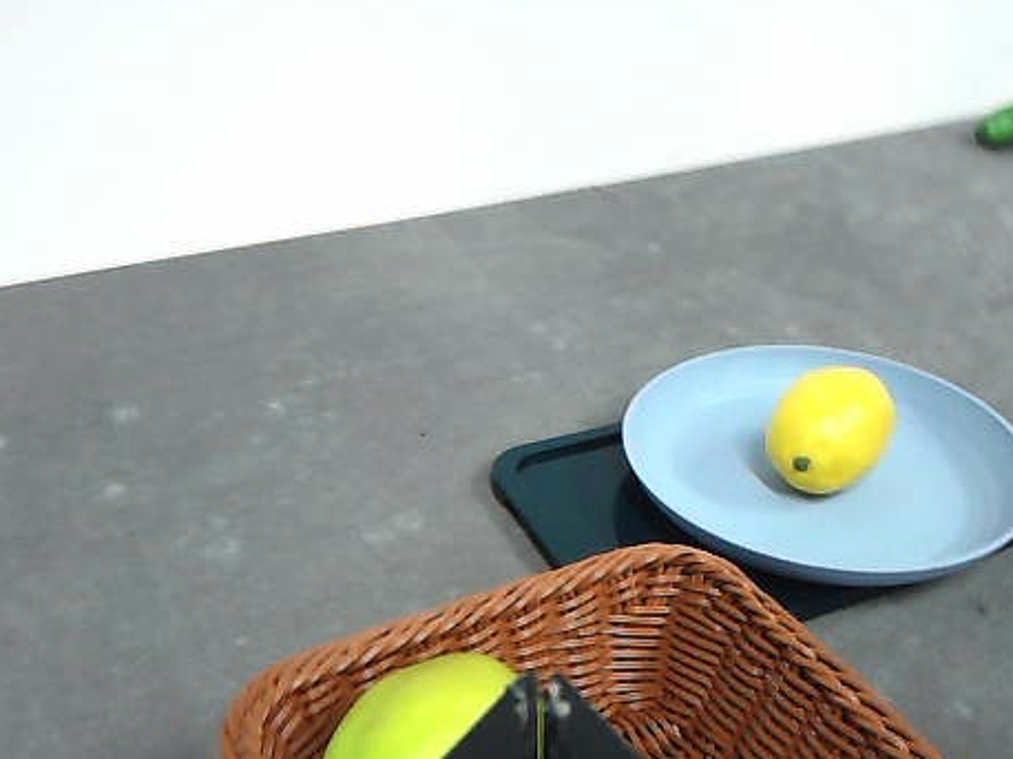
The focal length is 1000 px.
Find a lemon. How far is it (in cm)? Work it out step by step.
Location: (830, 425)
Opposite edges: (781, 476), (878, 379)
Size in the image = √((878 − 781)² + (476 − 379)²) = 137 px
Actual size ≈ 6.7 cm
Depth = focal length × actual size ÷ size in the image = 1000 × 6.7 ÷ 137 = 48.9 cm
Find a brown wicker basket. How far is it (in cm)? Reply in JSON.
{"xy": [704, 671], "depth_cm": 37.8}
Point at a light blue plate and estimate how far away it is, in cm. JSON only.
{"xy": [949, 494], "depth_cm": 51.3}
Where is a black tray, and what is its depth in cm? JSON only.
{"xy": [571, 487], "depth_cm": 51.7}
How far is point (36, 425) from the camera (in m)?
0.561
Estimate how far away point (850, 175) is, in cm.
88.7
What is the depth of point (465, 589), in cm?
46.3
